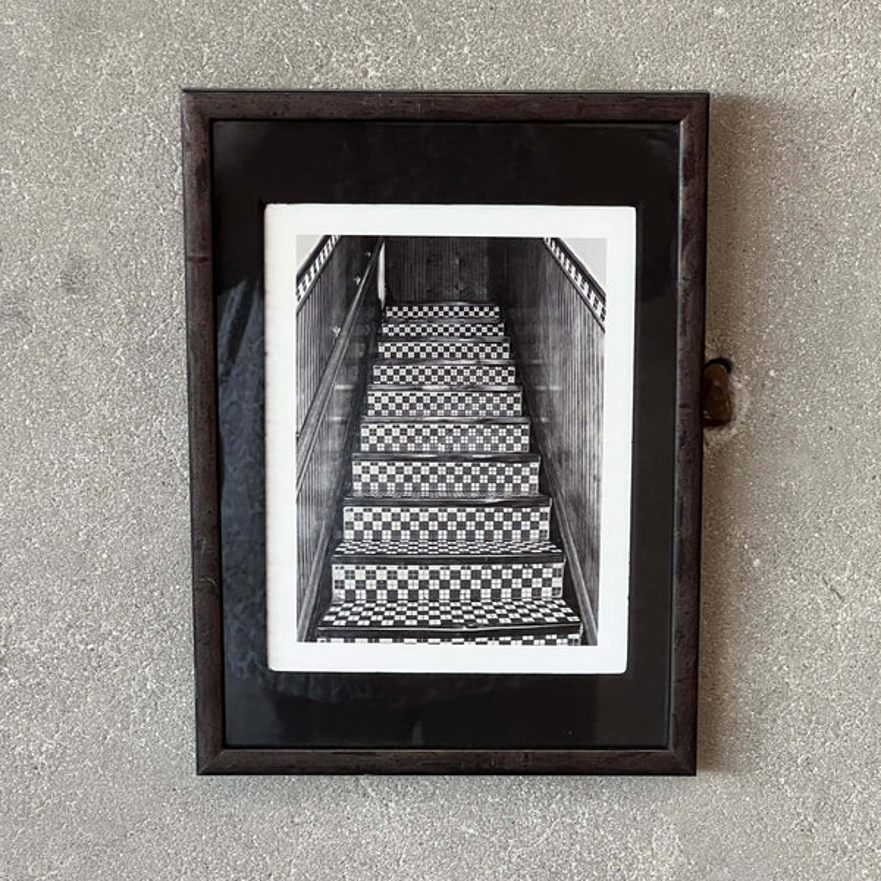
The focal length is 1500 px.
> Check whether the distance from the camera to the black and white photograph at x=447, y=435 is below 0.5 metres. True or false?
False
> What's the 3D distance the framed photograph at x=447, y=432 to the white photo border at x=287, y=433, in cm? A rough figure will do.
It's about 10 centimetres.
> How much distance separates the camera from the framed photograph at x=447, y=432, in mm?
Roughly 941 millimetres.
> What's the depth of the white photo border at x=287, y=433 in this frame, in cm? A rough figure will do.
Roughly 95 centimetres from the viewpoint.
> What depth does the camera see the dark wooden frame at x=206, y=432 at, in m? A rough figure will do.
Around 0.94 metres.
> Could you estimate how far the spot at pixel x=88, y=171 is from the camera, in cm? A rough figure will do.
Its depth is about 95 centimetres.
